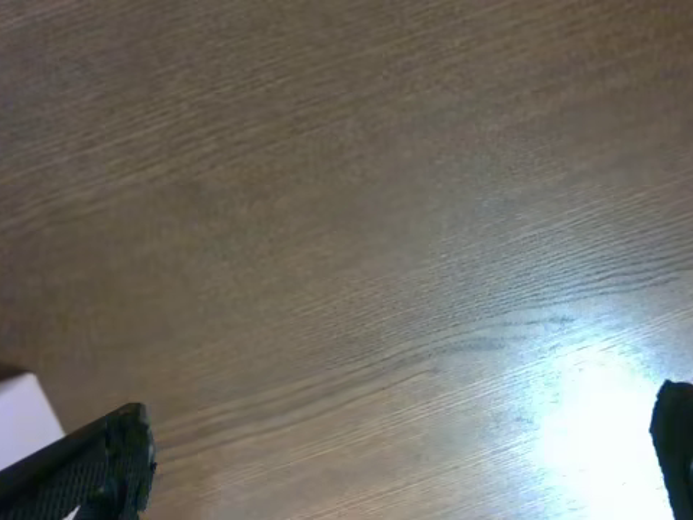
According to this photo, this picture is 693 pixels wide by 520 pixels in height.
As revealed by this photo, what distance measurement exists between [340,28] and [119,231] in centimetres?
17.5

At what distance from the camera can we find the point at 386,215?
0.939ft

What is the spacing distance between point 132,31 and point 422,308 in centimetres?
23.2

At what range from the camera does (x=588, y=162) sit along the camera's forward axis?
0.281 meters

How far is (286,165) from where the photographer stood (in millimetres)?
280

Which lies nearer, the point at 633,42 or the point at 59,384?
the point at 633,42

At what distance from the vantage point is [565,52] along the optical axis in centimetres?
26.9

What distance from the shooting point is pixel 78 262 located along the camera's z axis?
0.948 feet

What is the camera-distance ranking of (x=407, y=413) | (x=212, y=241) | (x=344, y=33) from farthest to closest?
1. (x=407, y=413)
2. (x=212, y=241)
3. (x=344, y=33)

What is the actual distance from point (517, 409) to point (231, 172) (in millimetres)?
241

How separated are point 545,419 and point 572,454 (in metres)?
0.036

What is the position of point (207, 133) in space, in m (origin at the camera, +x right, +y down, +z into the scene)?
(-0.080, -0.073, 0.276)

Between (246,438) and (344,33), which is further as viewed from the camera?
(246,438)

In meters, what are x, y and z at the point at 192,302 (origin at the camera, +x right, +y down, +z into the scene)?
(-0.094, 0.026, 0.295)

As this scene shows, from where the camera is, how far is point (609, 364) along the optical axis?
1.006 feet

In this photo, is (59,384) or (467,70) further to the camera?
(59,384)

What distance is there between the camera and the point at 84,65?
268 mm

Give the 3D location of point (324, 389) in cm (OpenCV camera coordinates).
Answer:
(-1.4, 8.4, 30.7)

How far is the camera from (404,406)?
0.310m

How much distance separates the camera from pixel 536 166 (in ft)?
0.924

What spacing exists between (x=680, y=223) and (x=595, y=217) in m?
0.059

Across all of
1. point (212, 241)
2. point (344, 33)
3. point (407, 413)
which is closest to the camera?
point (344, 33)

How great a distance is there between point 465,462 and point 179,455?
7.55 inches
